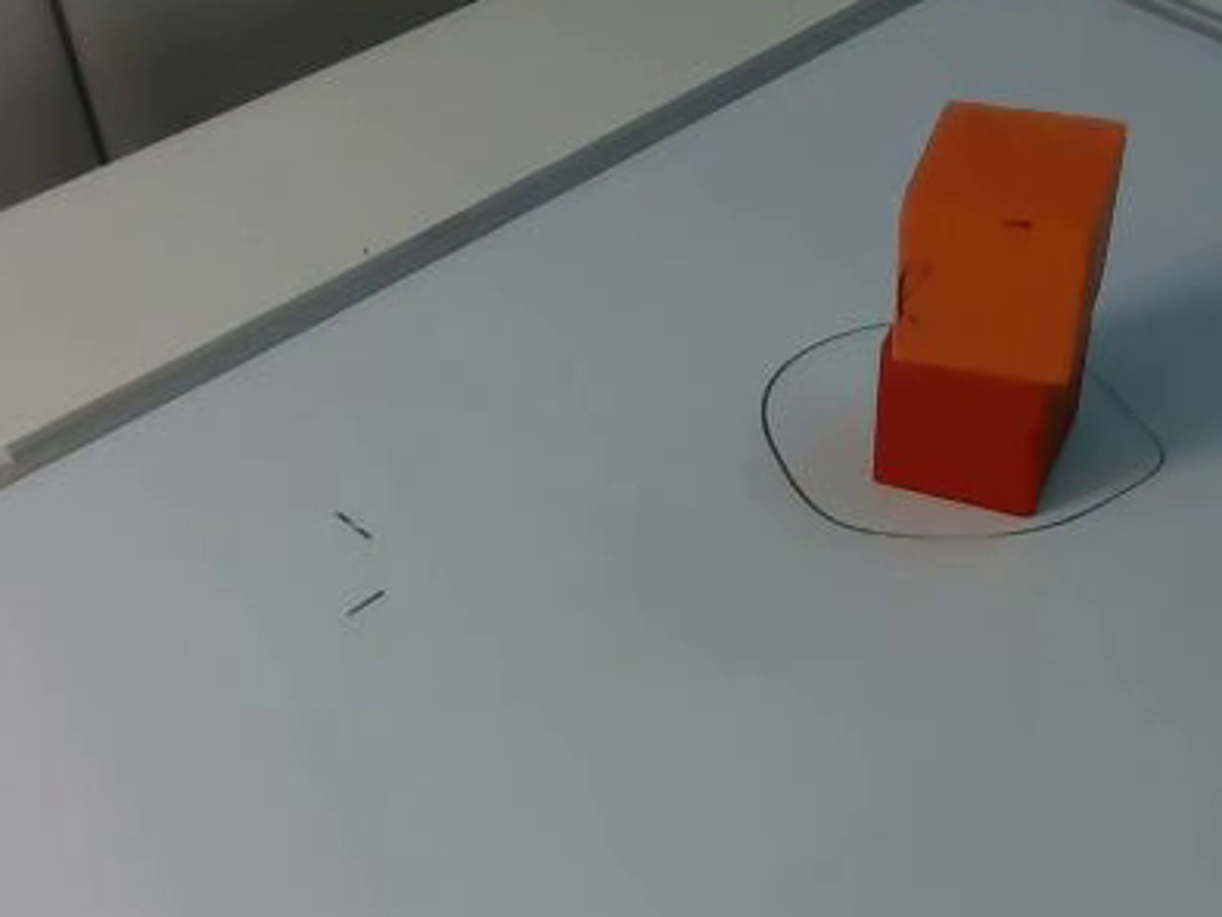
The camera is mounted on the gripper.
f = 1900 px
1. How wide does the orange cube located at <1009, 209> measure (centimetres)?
5.2 centimetres
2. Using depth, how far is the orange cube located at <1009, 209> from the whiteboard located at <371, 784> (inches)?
8.8 inches
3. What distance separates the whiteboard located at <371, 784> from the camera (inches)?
20.2 inches
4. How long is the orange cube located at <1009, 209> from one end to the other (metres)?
0.109 metres
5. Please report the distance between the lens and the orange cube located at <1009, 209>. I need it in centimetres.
49.1 centimetres
